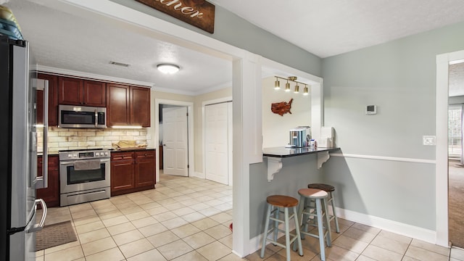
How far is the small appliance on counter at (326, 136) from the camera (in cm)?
331.8
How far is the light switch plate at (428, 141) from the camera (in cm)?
257.7
